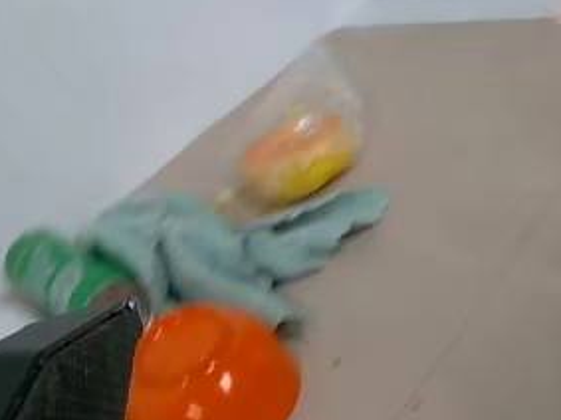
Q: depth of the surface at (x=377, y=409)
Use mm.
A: Approximately 407 mm.
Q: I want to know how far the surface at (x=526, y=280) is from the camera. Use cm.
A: Approximately 44.6 cm.
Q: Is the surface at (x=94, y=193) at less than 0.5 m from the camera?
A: No.
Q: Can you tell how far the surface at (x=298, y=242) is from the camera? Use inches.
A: Approximately 21.0 in.
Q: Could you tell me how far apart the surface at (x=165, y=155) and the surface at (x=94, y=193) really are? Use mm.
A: Approximately 86 mm.
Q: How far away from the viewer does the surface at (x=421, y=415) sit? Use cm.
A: Approximately 39.2 cm.
